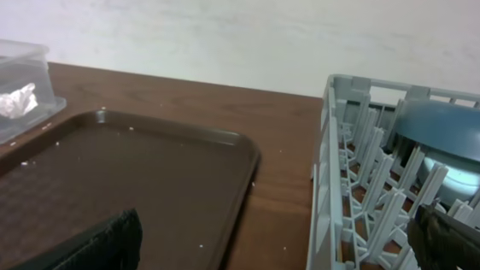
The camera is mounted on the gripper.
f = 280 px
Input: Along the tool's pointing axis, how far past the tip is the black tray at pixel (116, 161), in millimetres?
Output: That'd be 243 mm.
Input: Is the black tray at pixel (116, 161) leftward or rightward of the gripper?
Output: Easy: left.
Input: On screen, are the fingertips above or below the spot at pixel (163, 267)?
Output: The fingertips appear above the spot at pixel (163, 267) in the frame.
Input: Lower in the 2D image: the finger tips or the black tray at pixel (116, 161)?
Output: The finger tips are lower in the 2D image.
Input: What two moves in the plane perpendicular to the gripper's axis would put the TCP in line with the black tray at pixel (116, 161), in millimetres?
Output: Shift 207 mm left and 119 mm down.
